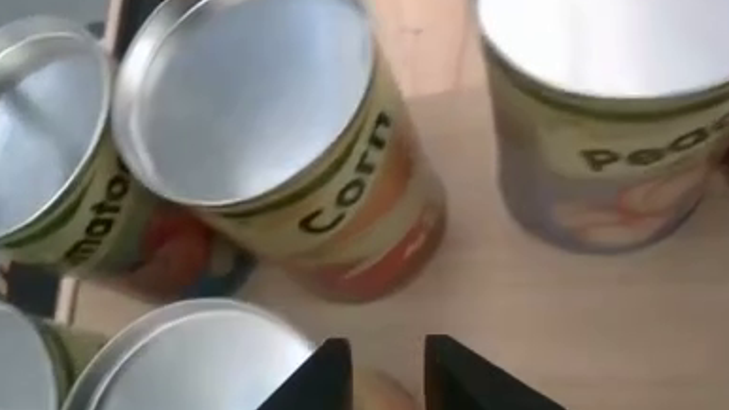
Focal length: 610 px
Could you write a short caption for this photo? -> A robot gripper hovers over several labelled food cans on a light wooden surface.
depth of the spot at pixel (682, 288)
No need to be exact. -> 19 cm
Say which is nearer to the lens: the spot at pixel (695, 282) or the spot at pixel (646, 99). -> The spot at pixel (646, 99)
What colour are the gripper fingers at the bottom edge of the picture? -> The gripper fingers are black.
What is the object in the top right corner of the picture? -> A can with a label starting "Peac"
